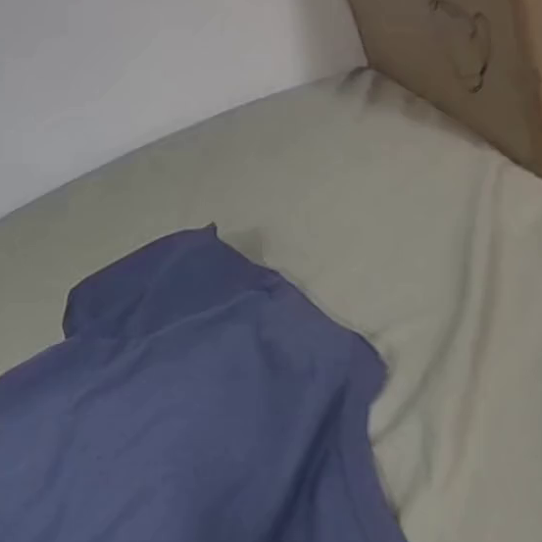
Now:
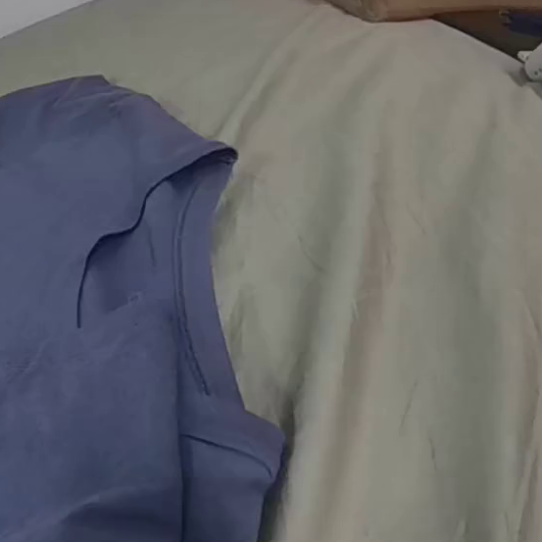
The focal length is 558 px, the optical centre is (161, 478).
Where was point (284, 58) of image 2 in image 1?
[483, 242]
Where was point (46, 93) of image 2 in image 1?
[227, 262]
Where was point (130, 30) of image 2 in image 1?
[287, 168]
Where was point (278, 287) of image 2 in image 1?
out of view
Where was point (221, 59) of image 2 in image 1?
[413, 234]
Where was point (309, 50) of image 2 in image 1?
[505, 231]
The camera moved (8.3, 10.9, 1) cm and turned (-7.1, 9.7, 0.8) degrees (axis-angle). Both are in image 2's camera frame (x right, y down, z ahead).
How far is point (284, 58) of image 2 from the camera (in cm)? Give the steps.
Match in image 1: (483, 242)
Lens distortion: too large to triangulate
Estimated depth ~ 36.2 cm
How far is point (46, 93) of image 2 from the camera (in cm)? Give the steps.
Match in image 1: (227, 262)
Lens distortion: too large to triangulate
Estimated depth ~ 42.9 cm
